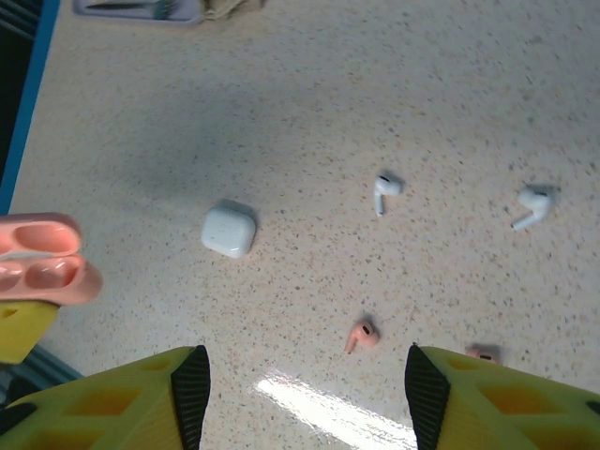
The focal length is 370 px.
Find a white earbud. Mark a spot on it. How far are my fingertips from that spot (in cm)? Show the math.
Where the fingertips would meet: pixel (306, 365), depth ≈ 9.3 cm
White earbud: pixel (386, 187), depth ≈ 29.6 cm
Ahead = object depth - fingertip depth = 29.6 - 9.3 = 20.3 cm
Right of the fingertips ≈ 6.8 cm
Down from the fingertips ≈ -6.8 cm
Total distance = √(ahead² + right² + down²) = √(20.3² + 6.8² + (-6.8)²) = 22.5 cm
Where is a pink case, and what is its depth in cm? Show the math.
Position in the image: (61, 278)
Opposite edges: (51, 213), (51, 301)
Apparent size = 301 - 213 = 88 px
Real size ≈ 4.4 cm
Distance from the camera = focal length × real size / apparent size = 370 × 4.4 / 88 = 18.5 cm
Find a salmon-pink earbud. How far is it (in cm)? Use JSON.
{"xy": [363, 333], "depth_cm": 28.9}
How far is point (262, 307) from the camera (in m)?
0.352
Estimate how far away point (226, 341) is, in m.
0.366
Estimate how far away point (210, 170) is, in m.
0.405
